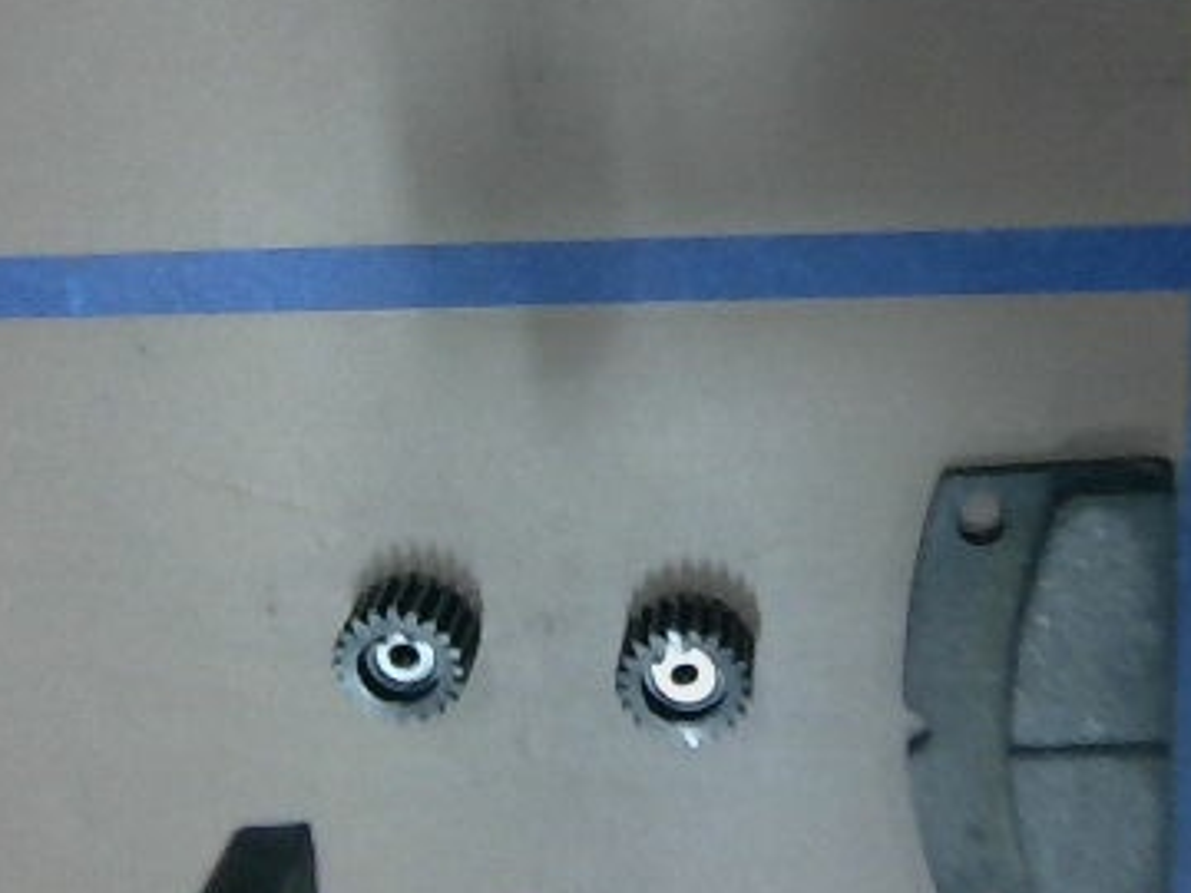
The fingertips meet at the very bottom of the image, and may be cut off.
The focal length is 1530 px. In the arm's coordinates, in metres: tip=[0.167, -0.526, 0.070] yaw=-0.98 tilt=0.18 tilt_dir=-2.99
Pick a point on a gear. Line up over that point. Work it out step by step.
Gear: at (408, 639)
Spot straight below the gripper: (780, 534)
Offset right in the picture ≈ -0.057 m
Offset up in the picture ≈ -0.016 m
Picture right, in the arm's axes = (cos(yaw), sin(yaw)) = (cos(-0.98), sin(-0.98)) = (0.557, -0.830)
Picture up, in the arm's axes = (-sin(yaw), cos(yaw)) = (0.830, 0.557)
Move = offset right × picture right + offset up × picture up = -0.057 × (0.557, -0.830) + (-0.016) × (0.830, 0.557) = (-0.045, 0.038) m
Target = tip + move = (0.167, -0.526) + (-0.045, 0.038) = (0.122, -0.488) m
Distance to move = √((-0.045)² + 0.038²) = 0.059 m
Lined up already (within 0.02 m)? 0.059 ≥ 0.02, so no
